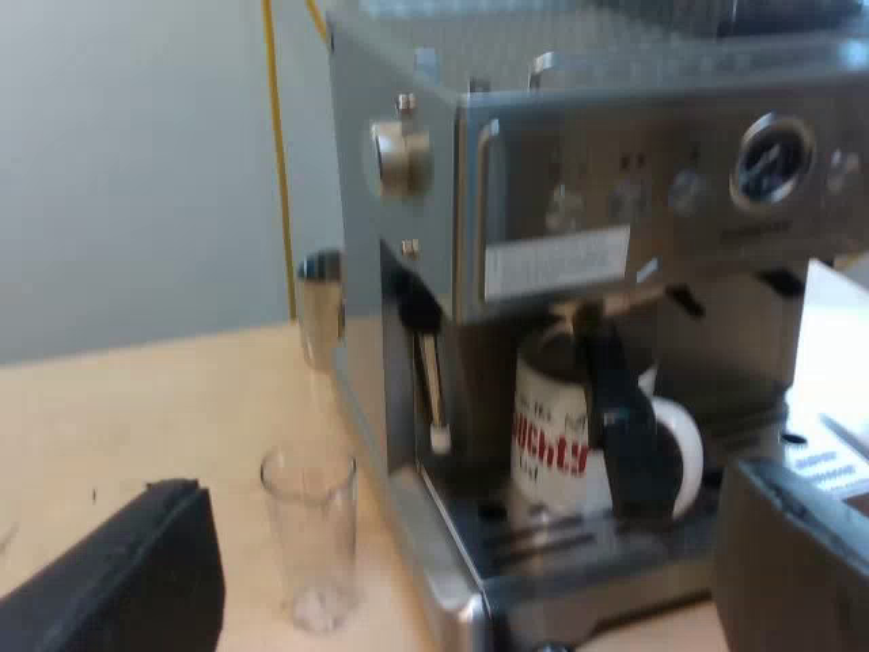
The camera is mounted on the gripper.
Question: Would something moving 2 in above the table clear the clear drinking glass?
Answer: No

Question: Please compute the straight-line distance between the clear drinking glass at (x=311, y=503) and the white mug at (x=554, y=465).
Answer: 5.6 in

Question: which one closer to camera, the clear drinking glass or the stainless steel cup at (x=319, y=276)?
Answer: The clear drinking glass

